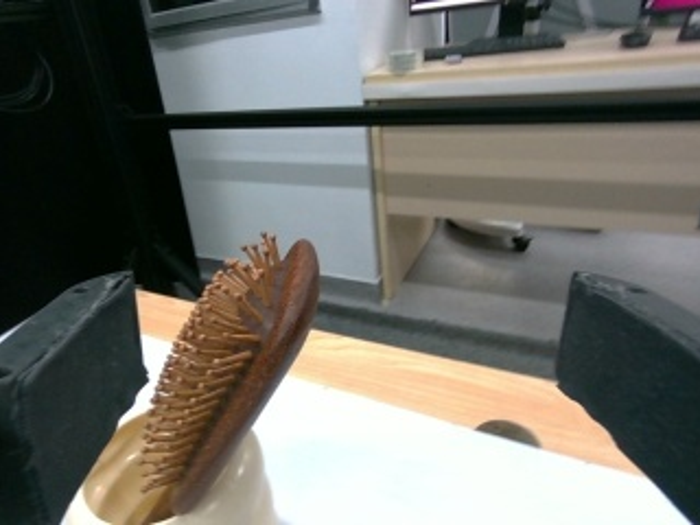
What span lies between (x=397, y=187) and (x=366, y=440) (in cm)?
116.0

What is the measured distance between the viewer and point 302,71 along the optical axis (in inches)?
52.77

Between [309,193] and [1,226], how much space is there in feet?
2.989

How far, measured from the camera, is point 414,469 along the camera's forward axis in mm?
338

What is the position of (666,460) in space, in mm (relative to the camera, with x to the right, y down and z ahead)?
(47, 30, 76)

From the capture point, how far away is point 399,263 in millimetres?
1708

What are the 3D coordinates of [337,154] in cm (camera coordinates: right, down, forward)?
(-3.9, -32.9, 144.7)

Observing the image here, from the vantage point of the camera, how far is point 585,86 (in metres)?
1.078

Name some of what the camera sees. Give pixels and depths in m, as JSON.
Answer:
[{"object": "holder", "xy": [219, 497], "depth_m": 0.218}, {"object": "brush", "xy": [241, 362], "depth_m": 0.168}]

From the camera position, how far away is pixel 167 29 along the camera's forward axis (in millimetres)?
1446

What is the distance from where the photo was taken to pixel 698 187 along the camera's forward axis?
115.9 centimetres

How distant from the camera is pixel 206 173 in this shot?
5.447 ft

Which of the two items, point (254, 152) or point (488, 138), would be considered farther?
point (254, 152)

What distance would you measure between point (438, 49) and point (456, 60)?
150 millimetres

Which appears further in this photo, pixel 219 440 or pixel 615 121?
pixel 615 121

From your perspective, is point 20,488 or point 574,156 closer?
point 20,488

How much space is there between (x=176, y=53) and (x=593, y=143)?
1.235m

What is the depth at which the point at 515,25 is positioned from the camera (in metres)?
1.542
